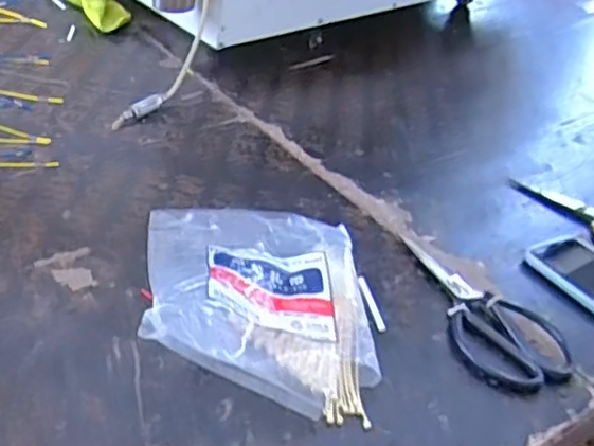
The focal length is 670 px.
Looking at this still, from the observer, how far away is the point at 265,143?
0.847 meters

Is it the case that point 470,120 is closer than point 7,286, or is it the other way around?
point 7,286

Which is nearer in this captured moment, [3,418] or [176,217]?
[3,418]

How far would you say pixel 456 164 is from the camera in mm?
904

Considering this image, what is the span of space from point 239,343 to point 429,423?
6.16 inches

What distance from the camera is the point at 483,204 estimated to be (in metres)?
0.837

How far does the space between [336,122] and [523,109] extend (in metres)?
0.311

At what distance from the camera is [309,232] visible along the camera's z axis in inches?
27.84

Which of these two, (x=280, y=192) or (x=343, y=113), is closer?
(x=280, y=192)

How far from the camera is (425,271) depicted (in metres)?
0.703

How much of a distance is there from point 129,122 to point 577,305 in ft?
1.723

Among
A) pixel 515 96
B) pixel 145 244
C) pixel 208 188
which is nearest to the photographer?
pixel 145 244

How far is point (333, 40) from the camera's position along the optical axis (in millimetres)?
1137

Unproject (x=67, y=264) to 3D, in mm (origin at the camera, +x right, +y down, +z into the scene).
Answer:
(-220, 41, 615)

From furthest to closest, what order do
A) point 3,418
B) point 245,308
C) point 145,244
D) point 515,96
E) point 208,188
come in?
1. point 515,96
2. point 208,188
3. point 145,244
4. point 245,308
5. point 3,418

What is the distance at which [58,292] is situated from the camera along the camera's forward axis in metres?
0.584

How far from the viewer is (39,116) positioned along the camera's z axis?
2.649 ft

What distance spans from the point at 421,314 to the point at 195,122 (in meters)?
0.381

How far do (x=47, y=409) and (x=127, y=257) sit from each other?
0.605 ft

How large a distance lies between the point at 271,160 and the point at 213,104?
0.471ft

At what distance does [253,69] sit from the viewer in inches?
39.99

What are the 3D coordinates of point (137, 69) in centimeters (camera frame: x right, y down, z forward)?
(-23.8, -22.9, 96.1)

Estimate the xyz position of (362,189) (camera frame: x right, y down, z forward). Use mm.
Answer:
(70, -41, 807)
